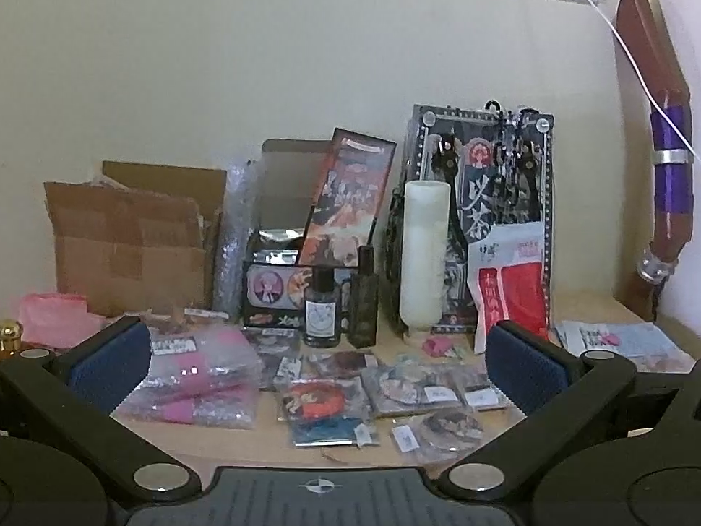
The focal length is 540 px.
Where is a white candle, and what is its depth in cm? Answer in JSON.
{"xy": [424, 260], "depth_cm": 56.8}
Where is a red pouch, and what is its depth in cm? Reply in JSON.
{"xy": [510, 301], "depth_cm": 56.9}
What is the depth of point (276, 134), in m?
0.721
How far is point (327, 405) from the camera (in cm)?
43.6
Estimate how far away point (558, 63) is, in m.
0.692
